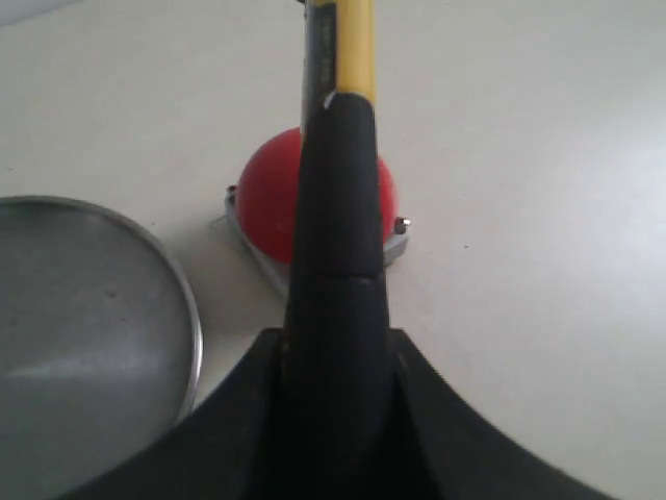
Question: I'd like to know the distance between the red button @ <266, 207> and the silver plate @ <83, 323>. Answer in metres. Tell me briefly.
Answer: roughly 0.119 m

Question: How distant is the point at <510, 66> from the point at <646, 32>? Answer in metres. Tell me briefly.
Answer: Somewhere around 0.147 m.

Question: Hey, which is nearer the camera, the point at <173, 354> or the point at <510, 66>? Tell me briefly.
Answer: the point at <173, 354>

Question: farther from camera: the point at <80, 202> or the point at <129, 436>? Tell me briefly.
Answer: It's the point at <80, 202>.

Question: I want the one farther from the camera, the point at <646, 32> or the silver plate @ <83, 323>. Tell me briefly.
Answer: I think the point at <646, 32>.

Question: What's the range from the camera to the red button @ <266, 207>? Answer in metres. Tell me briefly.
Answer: Roughly 0.259 m.

